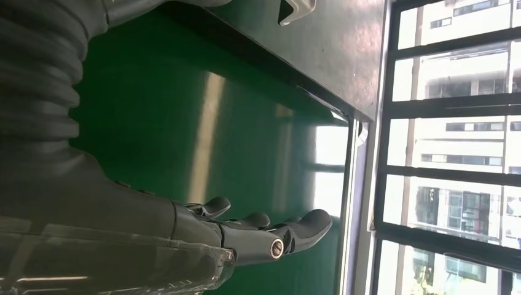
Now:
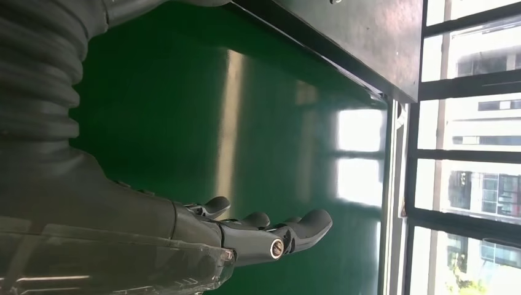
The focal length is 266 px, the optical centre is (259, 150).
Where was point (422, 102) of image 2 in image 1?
[392, 121]
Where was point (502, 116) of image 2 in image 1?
[467, 137]
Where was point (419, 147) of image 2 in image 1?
[389, 163]
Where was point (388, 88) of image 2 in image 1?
[348, 107]
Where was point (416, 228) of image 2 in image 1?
[384, 242]
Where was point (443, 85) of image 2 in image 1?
[413, 105]
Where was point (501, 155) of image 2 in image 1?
[463, 173]
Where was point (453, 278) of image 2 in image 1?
[420, 291]
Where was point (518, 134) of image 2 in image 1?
[479, 155]
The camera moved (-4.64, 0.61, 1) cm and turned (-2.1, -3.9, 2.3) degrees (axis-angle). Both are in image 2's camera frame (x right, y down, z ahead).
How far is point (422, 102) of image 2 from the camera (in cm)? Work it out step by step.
In image 1: (392, 121)
Lens distortion: small
Corrected for the turn = (392, 121) rotated by (2.1, 3.9, -2.3) degrees = (415, 104)
Parallax in x = 415 - 422 = -7 px, too small to triangulate
Estimated depth ≈ 263.0 cm
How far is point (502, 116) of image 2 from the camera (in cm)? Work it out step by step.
In image 1: (467, 137)
Lens distortion: small
Corrected for the turn = (467, 137) rotated by (2.1, 3.9, -2.3) degrees = (498, 117)
Parallax in x = 498 - 502 = -4 px, too small to triangulate
Estimated depth ≈ 224.1 cm
